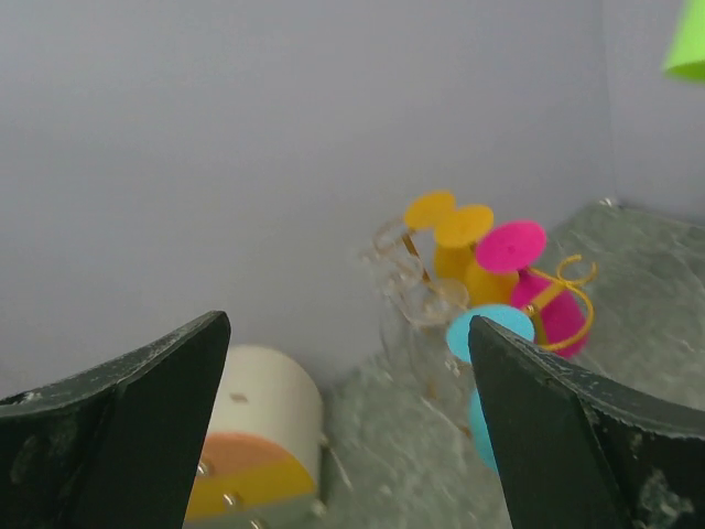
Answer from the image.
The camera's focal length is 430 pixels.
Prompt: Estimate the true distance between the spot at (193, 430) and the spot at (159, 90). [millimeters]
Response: Roughly 568 mm

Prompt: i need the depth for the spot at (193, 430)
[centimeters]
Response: Roughly 11.9 cm

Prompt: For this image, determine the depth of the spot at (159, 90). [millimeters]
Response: Roughly 566 mm

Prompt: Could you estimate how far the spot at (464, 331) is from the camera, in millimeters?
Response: Roughly 395 mm

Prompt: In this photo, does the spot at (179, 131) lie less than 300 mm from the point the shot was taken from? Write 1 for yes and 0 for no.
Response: 0

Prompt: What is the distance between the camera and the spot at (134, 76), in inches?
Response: Roughly 21.6 in

